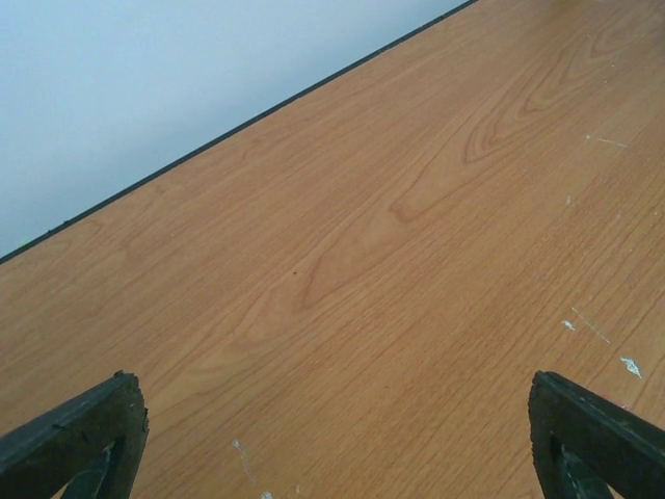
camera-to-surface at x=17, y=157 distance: 327 mm
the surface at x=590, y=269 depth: 279 mm
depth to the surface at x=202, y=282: 303 mm
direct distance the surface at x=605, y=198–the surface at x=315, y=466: 293 mm
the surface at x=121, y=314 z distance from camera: 291 mm
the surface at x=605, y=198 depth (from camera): 318 mm
